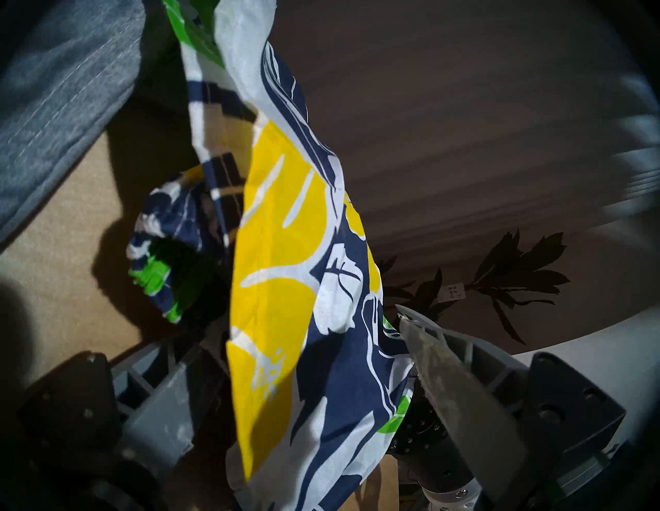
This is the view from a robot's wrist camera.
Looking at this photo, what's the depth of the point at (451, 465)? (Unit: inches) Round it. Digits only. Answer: 7
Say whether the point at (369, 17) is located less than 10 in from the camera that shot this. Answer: no
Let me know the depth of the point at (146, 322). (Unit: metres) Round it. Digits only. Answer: 0.09
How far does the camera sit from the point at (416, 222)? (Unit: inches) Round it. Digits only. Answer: 44
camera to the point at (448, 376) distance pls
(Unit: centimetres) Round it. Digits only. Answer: 8
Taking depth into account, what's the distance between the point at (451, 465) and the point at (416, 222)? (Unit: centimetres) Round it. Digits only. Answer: 105
